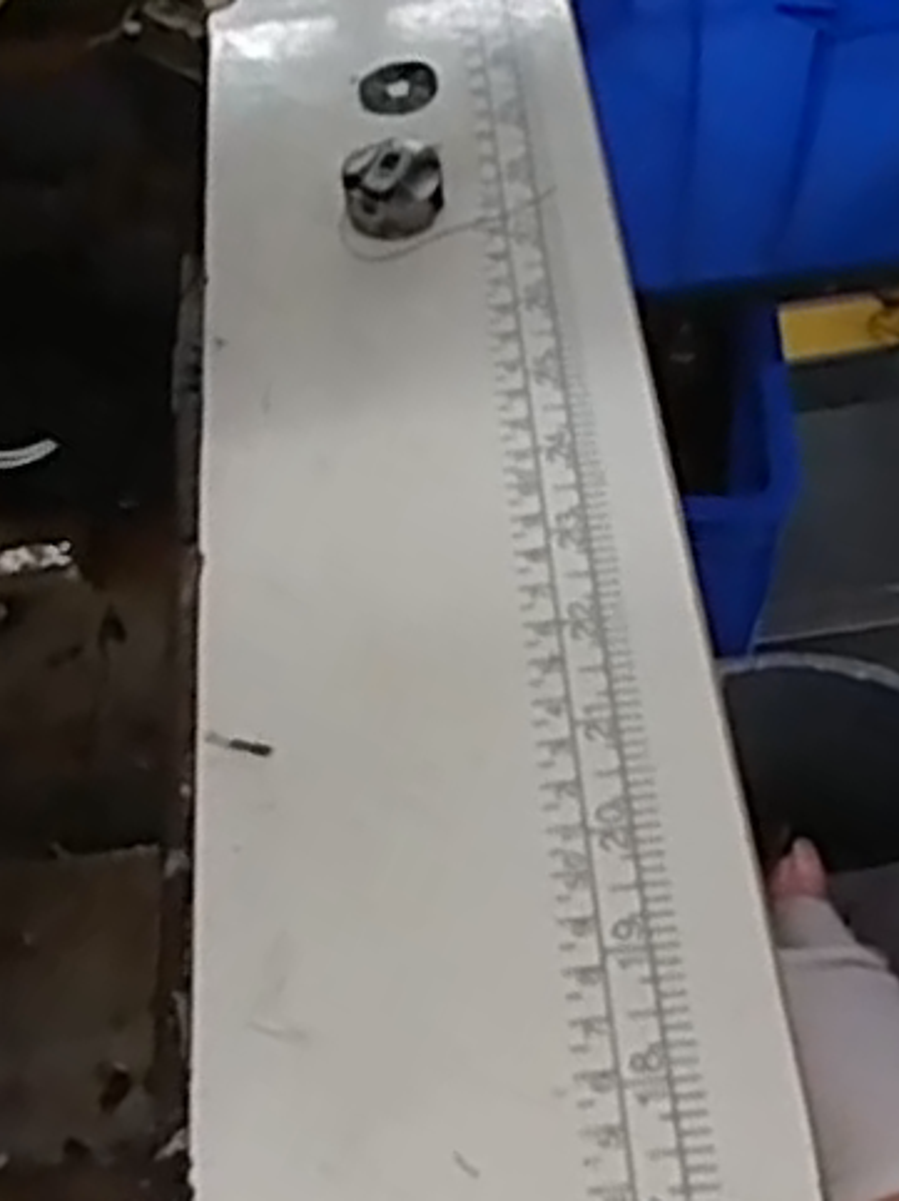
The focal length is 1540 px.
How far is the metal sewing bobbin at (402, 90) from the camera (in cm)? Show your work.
Opposite edges: (357, 95), (438, 81)
Actual span ≈ 2.4 cm
Span in pixels = √((438 − 357)² + (95 − 81)²) = 82 px
Distance = focal length × actual span ÷ span in pixels = 1540 × 2.4 ÷ 82 = 45.1 cm
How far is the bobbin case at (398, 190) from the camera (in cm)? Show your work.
Opposite edges: (391, 137), (391, 242)
Actual span ≈ 2.8 cm
Span in pixels = 242 − 137 = 105 px
Distance = focal length × actual span ÷ span in pixels = 1540 × 2.8 ÷ 105 = 41.1 cm
